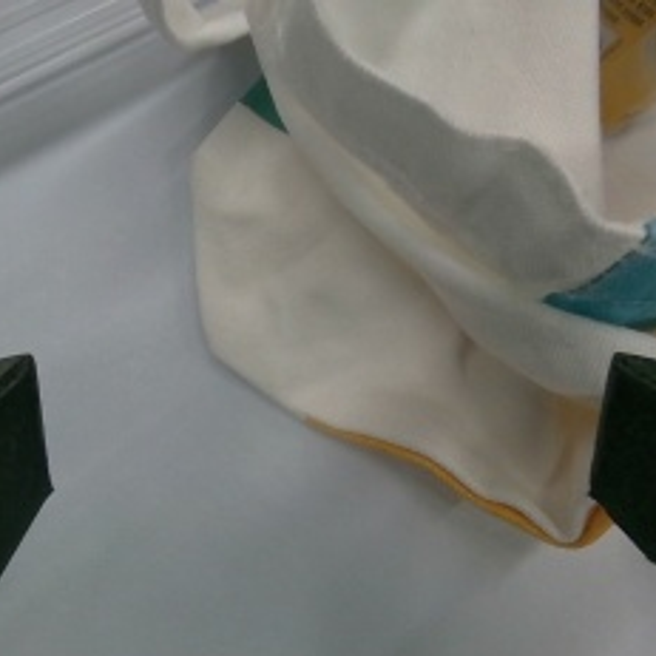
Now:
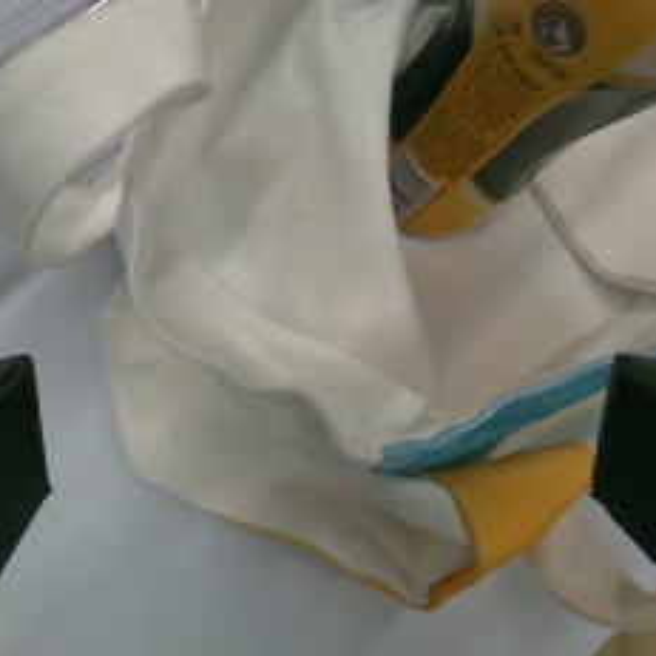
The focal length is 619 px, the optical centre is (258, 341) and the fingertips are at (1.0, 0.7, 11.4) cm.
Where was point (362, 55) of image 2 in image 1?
out of view
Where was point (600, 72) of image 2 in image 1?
out of view
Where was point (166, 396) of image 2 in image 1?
[264, 259]
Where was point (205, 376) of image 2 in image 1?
[321, 233]
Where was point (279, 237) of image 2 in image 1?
[432, 64]
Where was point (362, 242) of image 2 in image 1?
[554, 47]
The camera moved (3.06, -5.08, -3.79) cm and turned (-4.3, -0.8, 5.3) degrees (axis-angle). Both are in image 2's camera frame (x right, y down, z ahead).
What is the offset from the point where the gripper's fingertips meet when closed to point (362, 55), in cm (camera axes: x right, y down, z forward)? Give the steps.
Match in image 1: out of view, so can't triangulate
Estimated depth ≈ 15.4 cm
Right of the camera = (x − centre x) × depth / focal length = (362 − 258) × 15.4 / 619 = 2.6 cm
Down from the camera = (y − centre y) × depth / focal length = (55 − 341) × 15.4 / 619 = -7.1 cm
Offset = (right, down, depth) − fingertips = (2.6, -7.1, 15.4) − (1.0, 0.7, 11.4) = (1.6, -7.8, 4.0) cm
If I closed now, would that point be between the fingertips? no
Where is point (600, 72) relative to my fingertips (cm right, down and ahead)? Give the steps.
Match in image 1: out of view, so can't triangulate
Estimated depth ≈ 12.2 cm
Right of the camera = (x − centre x) × depth / focal length = (600 − 258) × 12.2 / 619 = 6.7 cm
Down from the camera = (y − centre y) × depth / focal length = (72 − 341) × 12.2 / 619 = -5.3 cm
Offset = (right, down, depth) − fingertips = (6.7, -5.3, 12.2) − (1.0, 0.7, 11.4) = (5.7, -6.0, 0.8) cm
If I closed now, would that point be between the fingertips? no
